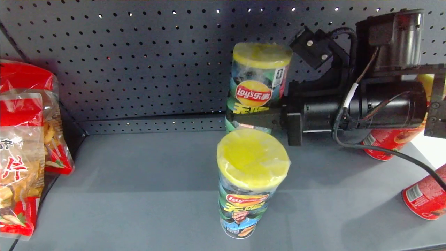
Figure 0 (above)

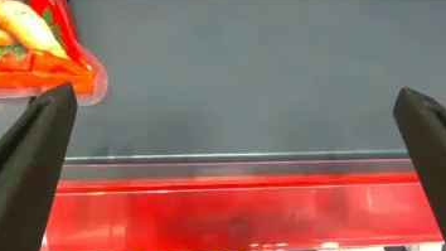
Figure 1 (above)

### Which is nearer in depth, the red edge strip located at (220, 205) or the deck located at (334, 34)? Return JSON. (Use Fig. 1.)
{"result": "red edge strip"}

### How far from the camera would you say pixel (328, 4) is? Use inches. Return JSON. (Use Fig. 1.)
{"result_in": 10.5}

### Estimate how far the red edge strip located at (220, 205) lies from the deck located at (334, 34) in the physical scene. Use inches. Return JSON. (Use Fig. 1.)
{"result_in": 5.1}

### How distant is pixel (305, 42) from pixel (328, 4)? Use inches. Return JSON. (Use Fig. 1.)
{"result_in": 1.7}

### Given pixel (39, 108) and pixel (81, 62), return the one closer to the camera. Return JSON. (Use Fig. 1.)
{"result": "pixel (39, 108)"}

